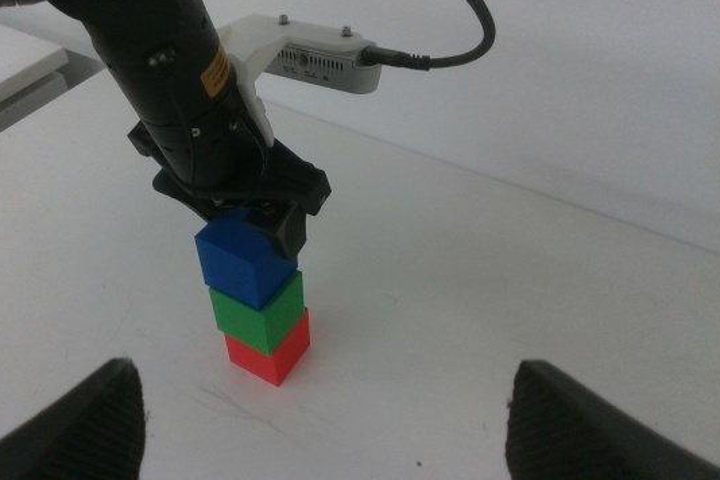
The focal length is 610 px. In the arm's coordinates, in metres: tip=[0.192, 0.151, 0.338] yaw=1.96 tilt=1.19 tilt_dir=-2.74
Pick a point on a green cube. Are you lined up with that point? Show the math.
Green cube: pixel (258, 326)
Going straight down, the gripper lands: below the picture
Error right in the picture ≈ -0.041 m
Error up in the picture ≈ 0.216 m
Picture right, in the arm's axes = (cos(yaw), sin(yaw)) = (cos(1.96), sin(1.96)) = (-0.379, 0.925)
Picture up, in the arm's axes = (-sin(yaw), cos(yaw)) = (-0.925, -0.379)
Move = error right · picture right + error up · picture up = -0.041 · (-0.379, 0.925) + 0.216 · (-0.925, -0.379) = (-0.184, -0.120) m
New position = tip + move = (0.192, 0.151) + (-0.184, -0.120) = (0.008, 0.031) m
Distance to move = √((-0.184)² + (-0.120)²) = 0.220 m
Lined up (within 0.02 m)? 0.220 ≥ 0.02, so no
